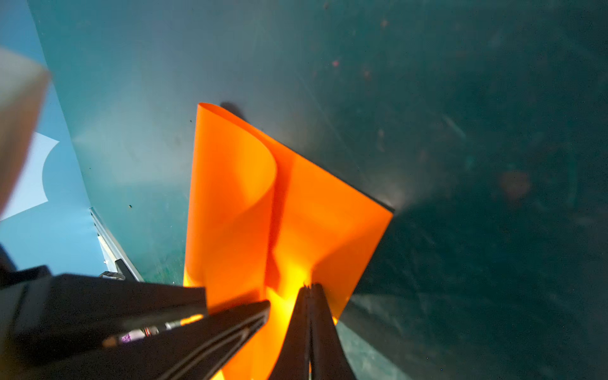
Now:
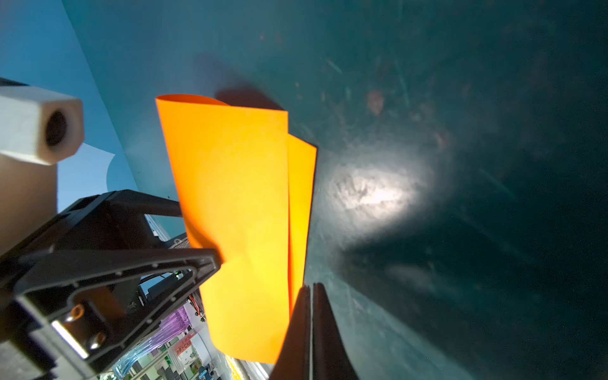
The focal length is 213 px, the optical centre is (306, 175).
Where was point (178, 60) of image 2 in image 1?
[184, 58]
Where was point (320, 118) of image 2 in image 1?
[409, 181]
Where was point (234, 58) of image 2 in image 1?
[279, 76]
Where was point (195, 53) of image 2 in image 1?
[214, 56]
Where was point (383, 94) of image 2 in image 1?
[532, 179]
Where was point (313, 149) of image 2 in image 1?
[390, 214]
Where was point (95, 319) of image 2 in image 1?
moved
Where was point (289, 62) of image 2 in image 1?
[374, 103]
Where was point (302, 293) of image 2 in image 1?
on the gripper
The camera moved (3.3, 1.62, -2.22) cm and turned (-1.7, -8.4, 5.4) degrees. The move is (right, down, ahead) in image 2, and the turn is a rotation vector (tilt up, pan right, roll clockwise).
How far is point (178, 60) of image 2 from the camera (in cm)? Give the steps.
Match in image 1: (184, 58)
Lens distortion: small, but non-square pixels can throw off triangulation
Depth by eye ≈ 14.5 cm
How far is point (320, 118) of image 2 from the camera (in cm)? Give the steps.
Match in image 1: (409, 181)
Lens distortion: small
With the camera's turn undone = (409, 181) rotated by (1.7, 8.4, -5.4) degrees = (451, 163)
Shift in x = 451 - 320 = 131 px
Pixels from centre = 451 - 306 = 145 px
Depth = (focal length · move right - pixels from centre · move ahead) / shift = (213 · 3.3 - 145 · (-2.22)) / 131 = (702.9 - (-321.9)) / 131 = 1024.8 / 131 = 7.8 cm
